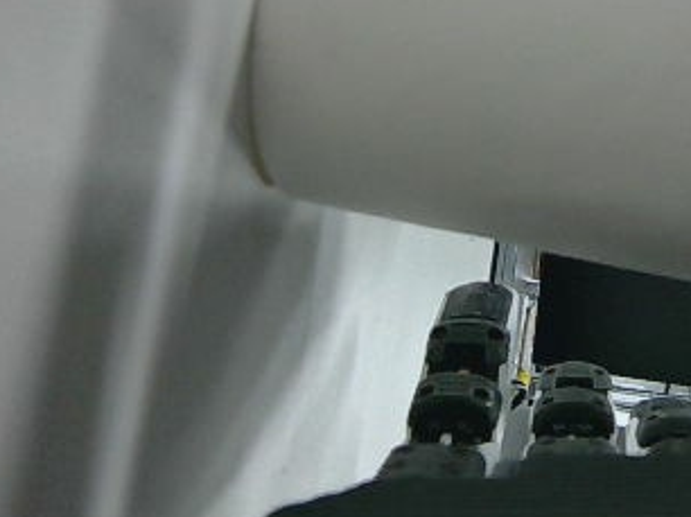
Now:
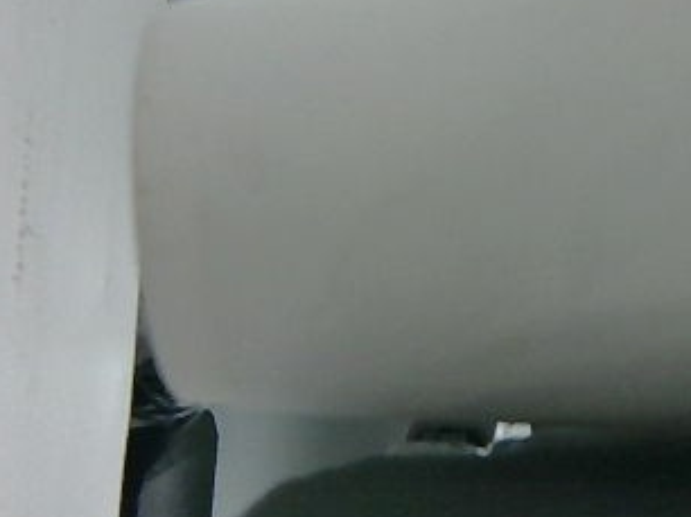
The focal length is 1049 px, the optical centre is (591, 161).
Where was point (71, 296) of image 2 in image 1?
[474, 265]
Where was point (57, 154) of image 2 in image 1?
hidden
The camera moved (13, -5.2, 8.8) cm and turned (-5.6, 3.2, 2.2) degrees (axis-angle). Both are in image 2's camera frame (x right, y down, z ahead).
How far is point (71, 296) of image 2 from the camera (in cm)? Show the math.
Same point in image 1: (474, 265)
Lens distortion: small
With the camera's turn undone = (474, 265) rotated by (5.6, -3.2, -2.2) degrees = (417, 168)
Disparity in x = 417 - 71 = 346 px
Pixels from centre = 417 - 591 = -174 px
Depth = (focal length * move right - pixels from centre * move ahead) / disparity = (1049 * 13 - (-174) * 8.8) / 346 = (13637 - (-1531.2)) / 346 = 15168.2 / 346 = 43.8 cm
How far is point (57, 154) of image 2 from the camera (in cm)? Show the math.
Same point in image 1: hidden, so can't triangulate
Depth ≈ 41.2 cm
